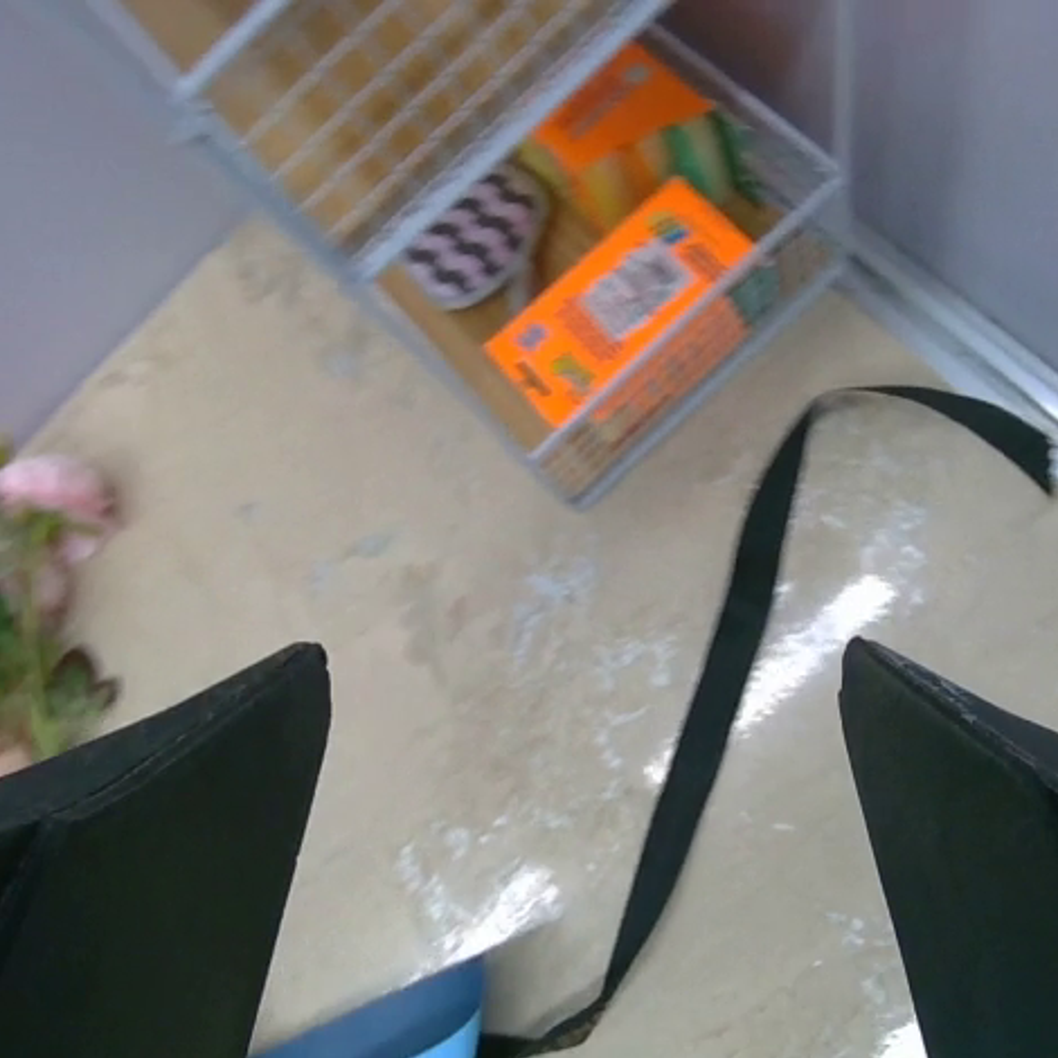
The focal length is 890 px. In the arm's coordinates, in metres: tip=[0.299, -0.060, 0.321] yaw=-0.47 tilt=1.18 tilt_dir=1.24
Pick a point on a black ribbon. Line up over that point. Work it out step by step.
Black ribbon: pixel (743, 617)
Where the gripper would land: (791, 755)
Gap right in the image ≈ -0.019 m
Gap up in the image ≈ 0.068 m
Image right, in the arm's axes = (cos(yaw), sin(yaw)) = (cos(-0.47), sin(-0.47)) = (0.892, -0.453)
Image up, in the arm's axes = (-sin(yaw), cos(yaw)) = (0.453, 0.892)
Move = gap right * image right + gap up * image up = -0.019 * (0.892, -0.453) + 0.068 * (0.453, 0.892) = (0.014, 0.069) m
Goal = tip + move = (0.299, -0.060) + (0.014, 0.069) = (0.313, 0.009) m
Distance to move = sqrt(0.014^2 + 0.069^2) = 0.070 m
Lined up already (within 0.02 m)? 0.070 >= 0.02, so no
